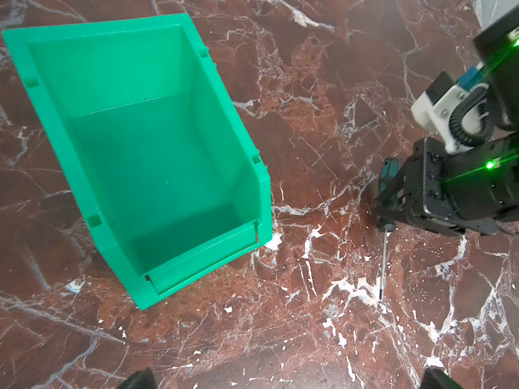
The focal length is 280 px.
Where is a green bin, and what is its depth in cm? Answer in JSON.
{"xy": [157, 153], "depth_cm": 26.5}
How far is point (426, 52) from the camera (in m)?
0.47
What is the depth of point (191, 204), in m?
0.27
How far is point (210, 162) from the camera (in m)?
0.28
